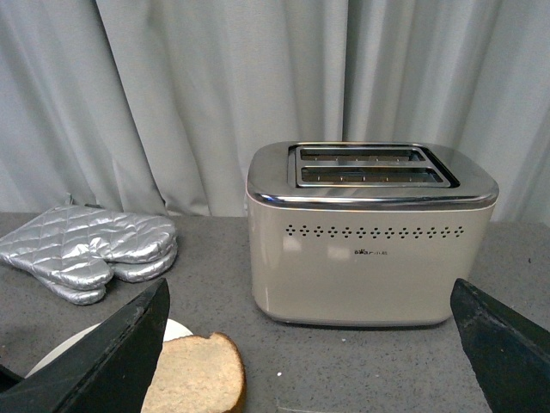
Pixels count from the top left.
Straight-line range from the fingertips to the plate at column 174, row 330: 342 millimeters.
The camera depth at the toaster is 329 millimeters.
From the current fingertip position, the bread is reached by moving 82 millimeters left, 233 millimeters down and 131 millimeters forward.
The side-to-side move that centers the gripper on the toaster is 78 millimeters right.
